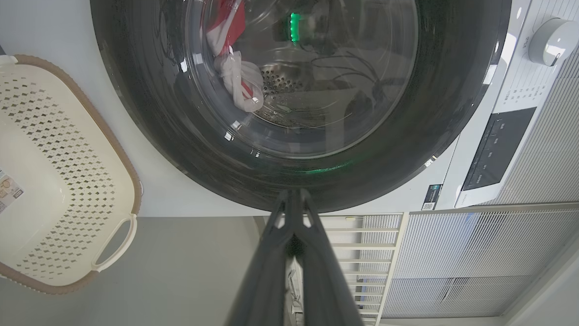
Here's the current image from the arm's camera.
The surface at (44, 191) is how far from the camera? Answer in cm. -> 40.7 cm
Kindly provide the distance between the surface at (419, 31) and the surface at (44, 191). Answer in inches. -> 25.0 in
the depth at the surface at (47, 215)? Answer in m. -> 0.410 m
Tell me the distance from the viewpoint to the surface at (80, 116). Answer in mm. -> 374 mm
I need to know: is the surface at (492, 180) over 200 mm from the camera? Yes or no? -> Yes
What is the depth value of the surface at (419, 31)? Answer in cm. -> 28.4 cm
